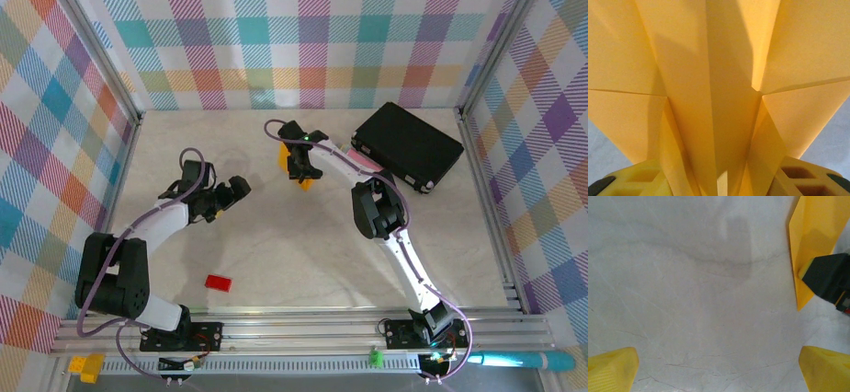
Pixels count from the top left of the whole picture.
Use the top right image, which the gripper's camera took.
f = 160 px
The planar move that aligns the end effector with the paper plane at (723,102) is 0.001 metres right and 0.040 metres up.
